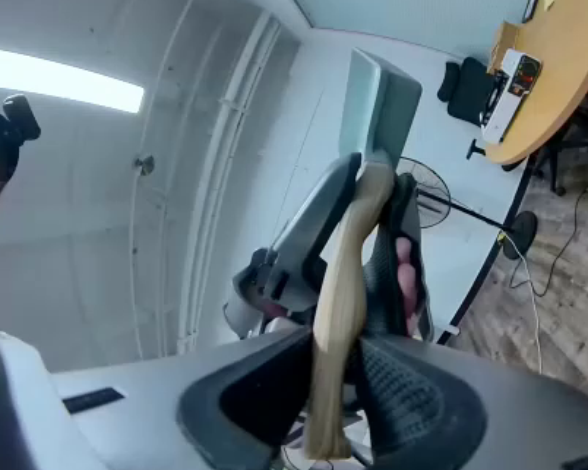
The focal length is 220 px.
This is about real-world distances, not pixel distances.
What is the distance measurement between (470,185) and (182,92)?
2.81 m

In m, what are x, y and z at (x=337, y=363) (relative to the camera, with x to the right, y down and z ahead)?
(0.018, 0.059, 0.092)

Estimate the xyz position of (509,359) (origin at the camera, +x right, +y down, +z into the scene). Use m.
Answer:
(1.205, 0.775, 0.824)

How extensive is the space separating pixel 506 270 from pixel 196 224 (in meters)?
2.73

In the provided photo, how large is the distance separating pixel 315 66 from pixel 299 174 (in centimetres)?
113.8

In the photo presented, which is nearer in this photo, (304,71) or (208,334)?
(304,71)

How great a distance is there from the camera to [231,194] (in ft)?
8.49

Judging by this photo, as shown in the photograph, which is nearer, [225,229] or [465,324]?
[465,324]

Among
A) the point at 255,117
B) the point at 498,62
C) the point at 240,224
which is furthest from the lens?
the point at 240,224

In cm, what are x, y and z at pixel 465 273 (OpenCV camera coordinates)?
(148.7, 36.6, 156.9)

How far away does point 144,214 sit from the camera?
85.33 inches

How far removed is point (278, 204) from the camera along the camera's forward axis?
232.5 centimetres

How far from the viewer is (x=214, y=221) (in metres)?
2.32

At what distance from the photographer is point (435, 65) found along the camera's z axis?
1.27 m

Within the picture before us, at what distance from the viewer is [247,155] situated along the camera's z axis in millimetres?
2410

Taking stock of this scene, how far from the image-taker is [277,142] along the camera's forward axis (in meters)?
2.22

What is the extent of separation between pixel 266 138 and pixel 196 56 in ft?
3.61

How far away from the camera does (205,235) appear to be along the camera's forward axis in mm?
2304

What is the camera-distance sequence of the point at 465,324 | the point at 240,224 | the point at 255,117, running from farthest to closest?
the point at 240,224 → the point at 255,117 → the point at 465,324

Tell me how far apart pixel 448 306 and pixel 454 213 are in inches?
34.52

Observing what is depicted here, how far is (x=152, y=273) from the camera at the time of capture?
253.3cm

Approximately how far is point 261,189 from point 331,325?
2393 mm

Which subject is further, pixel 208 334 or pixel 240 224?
pixel 208 334
